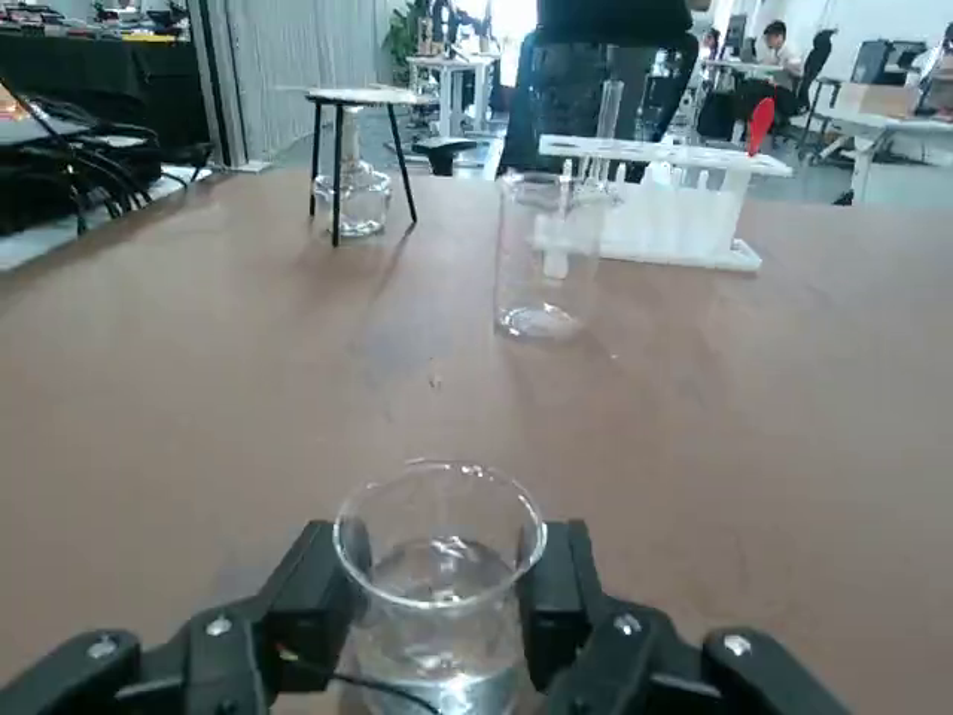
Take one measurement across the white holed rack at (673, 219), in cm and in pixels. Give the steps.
Real span ≈ 10.8 cm
Edges: (656, 263), (666, 144)
Span in pixels = √((666 - 656)² + (263 - 144)²) = 119 px
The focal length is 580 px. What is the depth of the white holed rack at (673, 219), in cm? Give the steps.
Depth = focal length × real span / span in pixels = 580 × 10.8 / 119 = 52.6 cm
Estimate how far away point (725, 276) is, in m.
0.531
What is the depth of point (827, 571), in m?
0.234
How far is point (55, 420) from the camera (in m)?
0.293
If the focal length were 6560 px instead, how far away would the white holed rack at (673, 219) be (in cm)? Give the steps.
Depth = focal length × real span / span in pixels = 6560 × 10.8 / 119 = 595.4 cm
